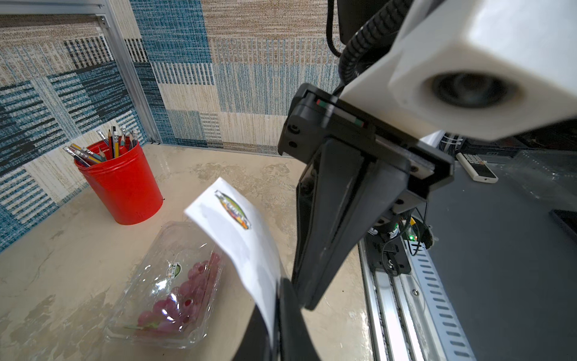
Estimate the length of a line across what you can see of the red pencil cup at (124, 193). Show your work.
Real size ≈ 14.9 cm
Endpoints: (110, 159), (137, 222)
Size in the image = sqrt((137 - 110)^2 + (222 - 159)^2) = 69 px
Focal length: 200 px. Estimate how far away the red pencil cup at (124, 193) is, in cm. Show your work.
Distance = focal length * real size / size in the image = 200 * 14.9 / 69 = 43.2 cm
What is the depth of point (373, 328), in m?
0.302
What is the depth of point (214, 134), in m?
0.755
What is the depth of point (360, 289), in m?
0.343
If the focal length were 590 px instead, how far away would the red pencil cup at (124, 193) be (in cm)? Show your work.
Distance = focal length * real size / size in the image = 590 * 14.9 / 69 = 127.4 cm
